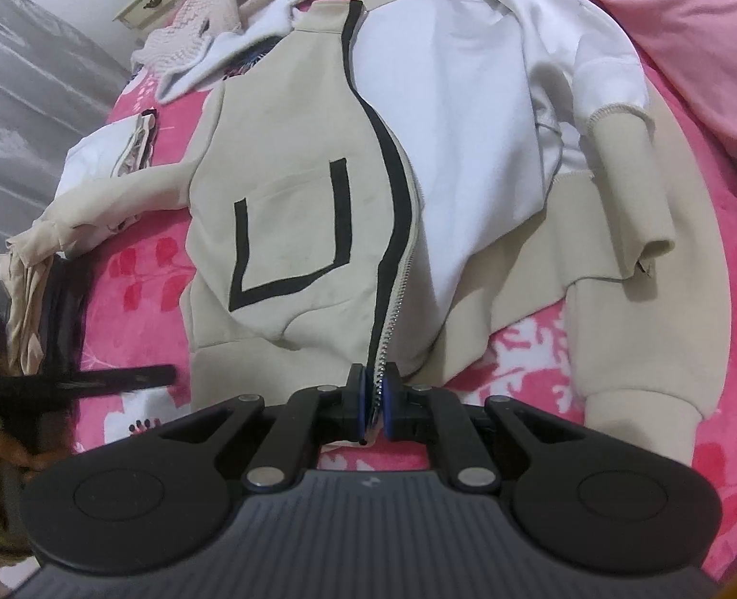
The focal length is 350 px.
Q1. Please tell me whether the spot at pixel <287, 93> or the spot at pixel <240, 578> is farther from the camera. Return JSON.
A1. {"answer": "spot at pixel <287, 93>"}

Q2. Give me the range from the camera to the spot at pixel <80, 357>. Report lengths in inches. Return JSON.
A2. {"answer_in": 15.3}

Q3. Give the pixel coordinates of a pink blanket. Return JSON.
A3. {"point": [144, 278]}

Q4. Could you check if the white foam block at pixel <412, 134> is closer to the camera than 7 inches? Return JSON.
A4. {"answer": null}

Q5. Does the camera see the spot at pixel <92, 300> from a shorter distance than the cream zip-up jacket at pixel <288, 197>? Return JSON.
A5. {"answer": false}

